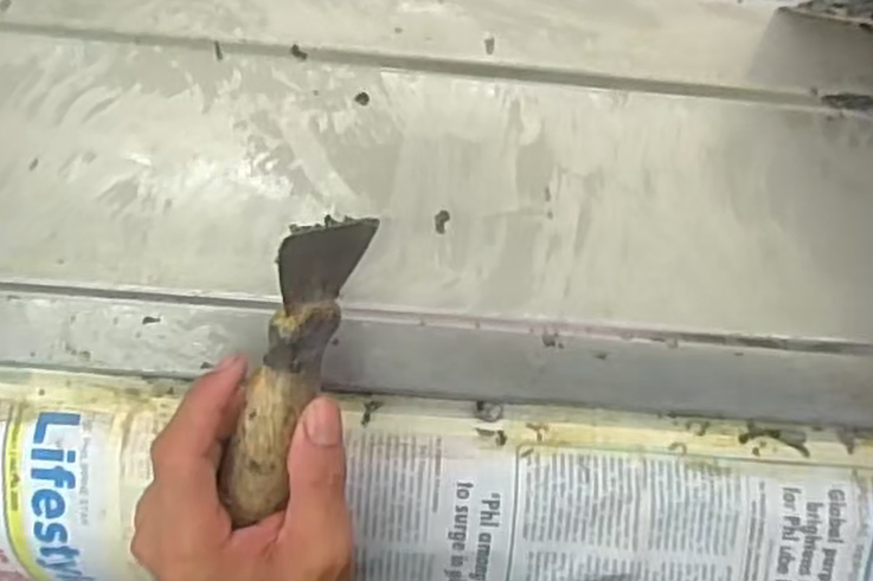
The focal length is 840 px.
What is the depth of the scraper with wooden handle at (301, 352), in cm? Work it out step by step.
Endpoints: (336, 219), (235, 528)
Real size ~ 12.5 cm
Size in pixels = sqrt((336 - 235)**2 + (528 - 219)**2) = 325 px
Distance from the camera = focal length * real size / size in pixels = 840 * 12.5 / 325 = 32.3 cm
